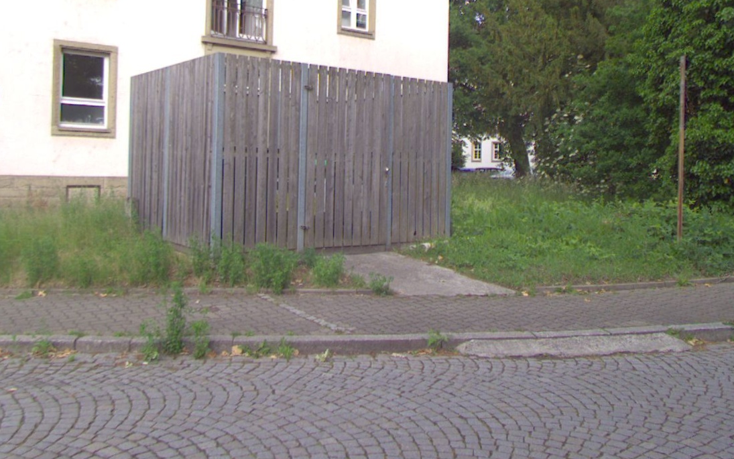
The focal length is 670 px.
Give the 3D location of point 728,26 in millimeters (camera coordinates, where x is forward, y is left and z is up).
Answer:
(12228, -6596, 3587)

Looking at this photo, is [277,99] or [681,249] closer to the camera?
[277,99]

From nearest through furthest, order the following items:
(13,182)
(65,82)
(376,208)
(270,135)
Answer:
(270,135)
(376,208)
(13,182)
(65,82)

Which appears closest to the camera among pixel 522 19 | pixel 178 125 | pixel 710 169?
pixel 178 125

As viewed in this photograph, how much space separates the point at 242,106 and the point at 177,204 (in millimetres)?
1748

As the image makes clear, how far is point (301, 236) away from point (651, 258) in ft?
15.1

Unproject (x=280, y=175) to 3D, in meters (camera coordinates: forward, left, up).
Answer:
(8.61, 1.13, 0.68)

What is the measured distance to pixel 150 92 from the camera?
386 inches

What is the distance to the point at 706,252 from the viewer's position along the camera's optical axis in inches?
373

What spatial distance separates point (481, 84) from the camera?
1042 inches

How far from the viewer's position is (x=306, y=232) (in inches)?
352

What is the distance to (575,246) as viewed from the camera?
30.3 feet

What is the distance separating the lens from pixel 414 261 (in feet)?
29.9

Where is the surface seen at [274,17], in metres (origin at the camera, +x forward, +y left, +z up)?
(18.98, 2.72, 5.98)

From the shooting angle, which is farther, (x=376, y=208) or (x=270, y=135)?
(x=376, y=208)

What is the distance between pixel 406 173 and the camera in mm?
10024

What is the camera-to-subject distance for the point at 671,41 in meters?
13.7

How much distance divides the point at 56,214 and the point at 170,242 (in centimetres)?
175

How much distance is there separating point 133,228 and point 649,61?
11.5 m

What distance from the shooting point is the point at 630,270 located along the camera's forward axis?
8.58 metres

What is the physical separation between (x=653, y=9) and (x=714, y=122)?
3.29 metres

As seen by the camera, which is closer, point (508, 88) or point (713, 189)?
point (713, 189)

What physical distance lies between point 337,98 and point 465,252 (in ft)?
8.80
